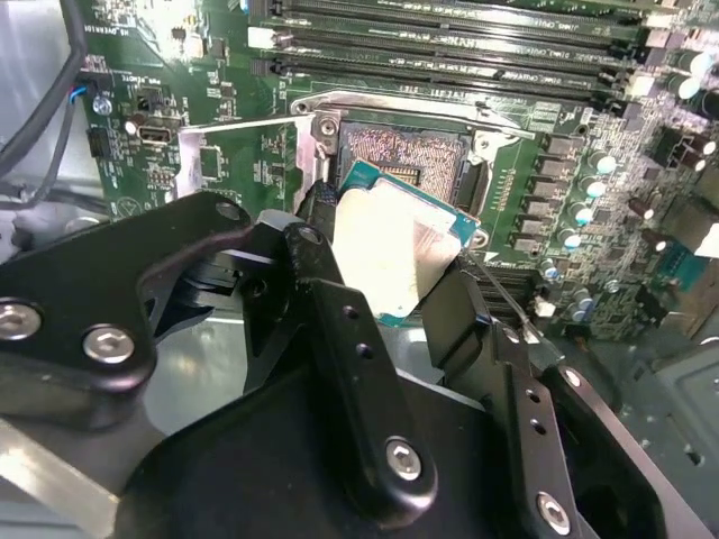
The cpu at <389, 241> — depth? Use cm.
Roughly 14.2 cm.
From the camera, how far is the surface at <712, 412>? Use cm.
Roughly 19.1 cm.
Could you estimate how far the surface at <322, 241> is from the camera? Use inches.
Roughly 4.4 in.
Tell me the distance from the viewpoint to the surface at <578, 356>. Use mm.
Roughly 258 mm.
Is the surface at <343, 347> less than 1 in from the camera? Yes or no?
No.
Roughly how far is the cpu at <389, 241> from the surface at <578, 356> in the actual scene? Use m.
Roughly 0.177 m.
